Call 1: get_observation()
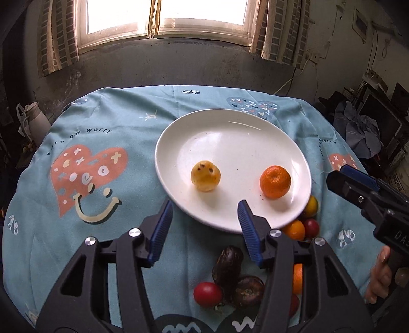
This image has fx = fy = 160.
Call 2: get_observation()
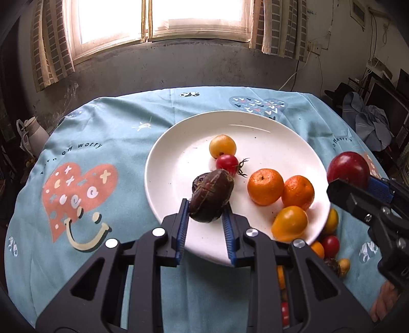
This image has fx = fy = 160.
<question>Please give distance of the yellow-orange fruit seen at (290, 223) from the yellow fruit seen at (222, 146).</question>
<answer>~132 mm</answer>
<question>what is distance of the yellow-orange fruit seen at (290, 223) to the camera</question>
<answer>~135 mm</answer>
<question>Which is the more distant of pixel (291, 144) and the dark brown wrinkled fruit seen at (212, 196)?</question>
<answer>pixel (291, 144)</answer>
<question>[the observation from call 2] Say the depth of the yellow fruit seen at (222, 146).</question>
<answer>~215 mm</answer>
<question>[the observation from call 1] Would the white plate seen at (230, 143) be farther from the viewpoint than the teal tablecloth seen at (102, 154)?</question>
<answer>yes</answer>
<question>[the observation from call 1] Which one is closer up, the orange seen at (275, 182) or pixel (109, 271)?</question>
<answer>pixel (109, 271)</answer>
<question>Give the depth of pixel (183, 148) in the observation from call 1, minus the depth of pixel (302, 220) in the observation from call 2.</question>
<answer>131 mm</answer>
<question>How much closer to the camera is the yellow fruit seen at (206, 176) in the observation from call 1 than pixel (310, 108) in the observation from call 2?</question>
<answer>167 mm</answer>
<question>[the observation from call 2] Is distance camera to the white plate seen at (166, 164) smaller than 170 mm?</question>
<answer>no</answer>
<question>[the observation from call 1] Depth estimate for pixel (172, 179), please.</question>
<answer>~214 mm</answer>
